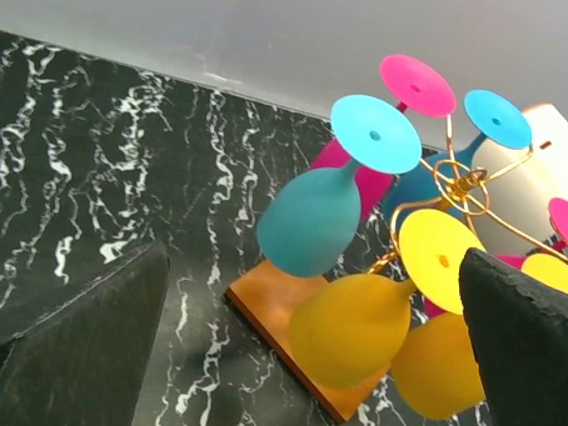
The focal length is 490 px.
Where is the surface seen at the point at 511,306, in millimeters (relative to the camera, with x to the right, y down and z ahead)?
(50, 21, 106)

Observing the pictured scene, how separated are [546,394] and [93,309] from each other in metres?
0.09

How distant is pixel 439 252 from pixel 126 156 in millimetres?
503

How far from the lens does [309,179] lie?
1.341ft

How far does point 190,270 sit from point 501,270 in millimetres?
541

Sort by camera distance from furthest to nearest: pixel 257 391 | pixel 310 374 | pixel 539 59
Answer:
pixel 539 59
pixel 257 391
pixel 310 374

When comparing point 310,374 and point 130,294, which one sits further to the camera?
point 310,374

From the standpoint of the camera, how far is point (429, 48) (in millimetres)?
834

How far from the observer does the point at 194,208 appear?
683 millimetres

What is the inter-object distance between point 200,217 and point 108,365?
571 mm

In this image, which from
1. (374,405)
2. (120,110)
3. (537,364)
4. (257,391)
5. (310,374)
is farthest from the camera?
(120,110)

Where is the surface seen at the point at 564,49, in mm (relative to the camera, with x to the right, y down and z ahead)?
(512, -299, 842)

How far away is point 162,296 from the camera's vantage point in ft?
0.49

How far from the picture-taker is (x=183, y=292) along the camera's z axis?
0.61 m

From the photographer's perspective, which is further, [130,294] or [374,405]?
[374,405]

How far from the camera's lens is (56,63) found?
2.426ft

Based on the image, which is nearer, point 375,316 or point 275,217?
point 375,316

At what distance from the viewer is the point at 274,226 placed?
1.403 feet

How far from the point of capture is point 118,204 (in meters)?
0.64

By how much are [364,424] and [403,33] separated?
0.61 meters

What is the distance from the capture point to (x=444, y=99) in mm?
419

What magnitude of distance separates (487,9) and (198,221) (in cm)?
58.2

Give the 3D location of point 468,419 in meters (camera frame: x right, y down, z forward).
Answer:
(0.249, 0.279, 0.652)
